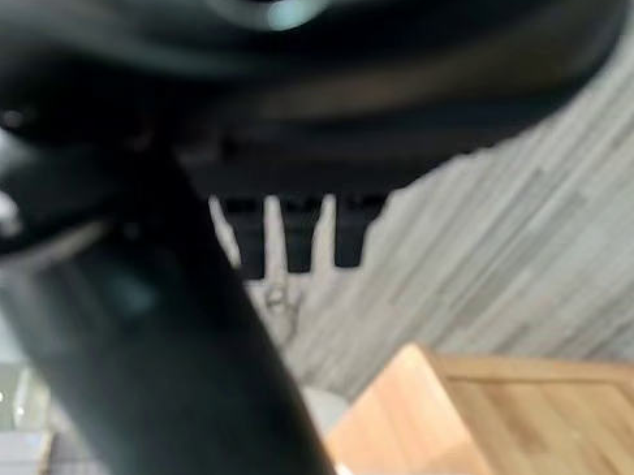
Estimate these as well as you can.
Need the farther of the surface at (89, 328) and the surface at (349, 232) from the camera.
surface at (349, 232)
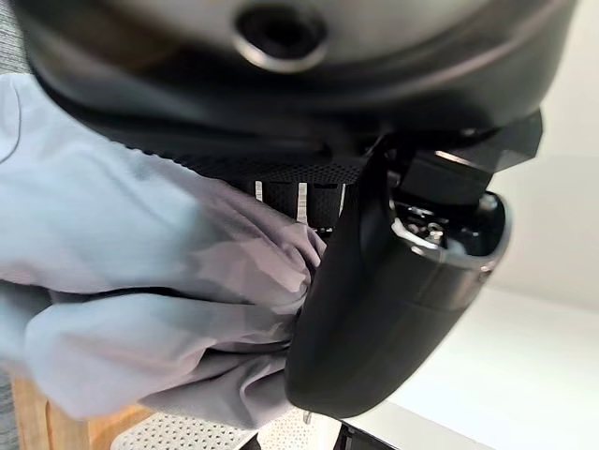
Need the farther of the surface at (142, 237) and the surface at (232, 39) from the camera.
surface at (142, 237)
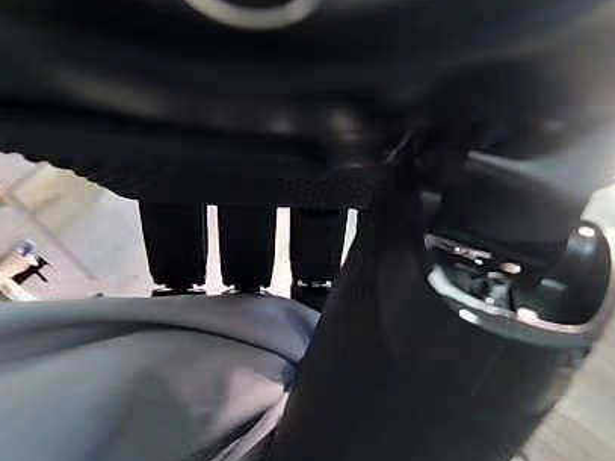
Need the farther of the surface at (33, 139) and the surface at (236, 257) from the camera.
surface at (236, 257)
